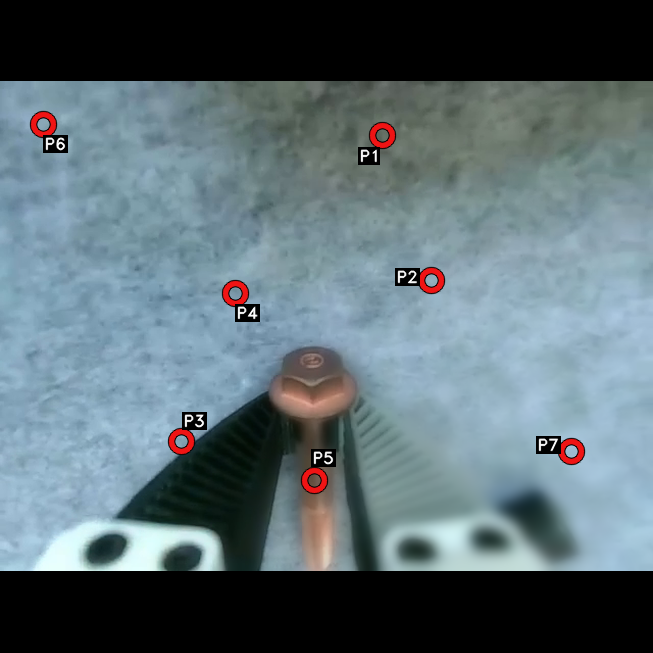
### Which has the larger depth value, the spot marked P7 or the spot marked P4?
The spot marked P7.

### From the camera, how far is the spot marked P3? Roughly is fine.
0.11 metres.

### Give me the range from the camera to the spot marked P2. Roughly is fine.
0.09 metres.

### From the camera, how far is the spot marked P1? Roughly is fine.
0.08 metres.

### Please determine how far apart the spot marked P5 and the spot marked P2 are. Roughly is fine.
0.06 metres.

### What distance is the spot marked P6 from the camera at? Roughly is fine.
0.07 metres.

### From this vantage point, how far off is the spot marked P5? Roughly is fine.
0.12 metres.

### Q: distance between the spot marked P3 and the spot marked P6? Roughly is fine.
0.07 metres.

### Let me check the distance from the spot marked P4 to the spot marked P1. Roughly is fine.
0.04 metres.

